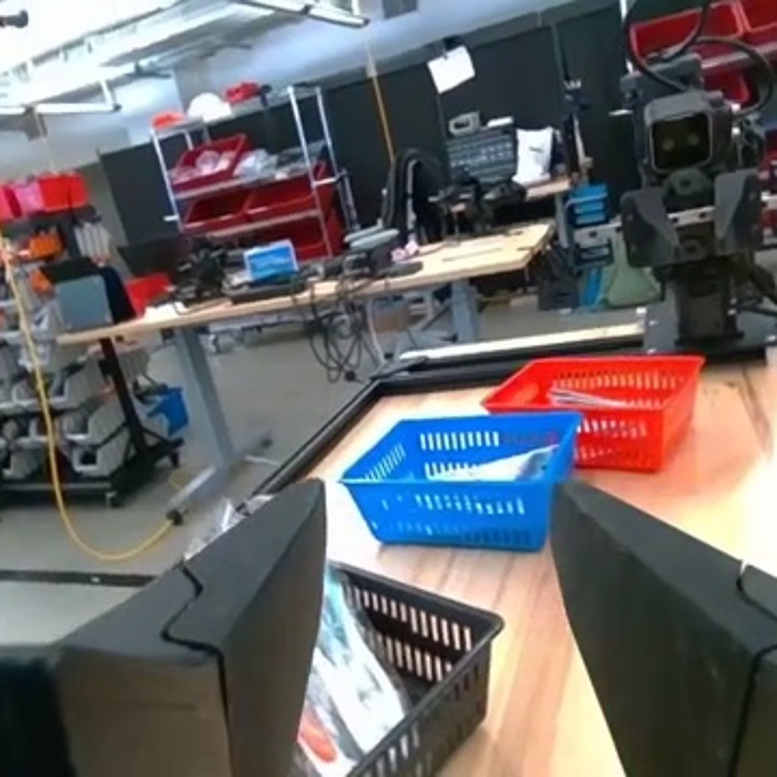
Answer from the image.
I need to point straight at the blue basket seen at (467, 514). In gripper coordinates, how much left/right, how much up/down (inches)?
It's 1.8 in right and 7.0 in down in the gripper's frame.
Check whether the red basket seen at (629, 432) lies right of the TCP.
yes
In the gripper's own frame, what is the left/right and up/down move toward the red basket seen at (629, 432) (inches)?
The in-plane displacement from the gripper axis to the red basket seen at (629, 432) amounts to 6.7 in right and 5.7 in down.
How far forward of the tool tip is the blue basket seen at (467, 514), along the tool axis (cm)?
31.2 cm in the pointing direction.
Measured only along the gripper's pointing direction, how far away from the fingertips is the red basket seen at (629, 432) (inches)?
That'd be 14.7 in.
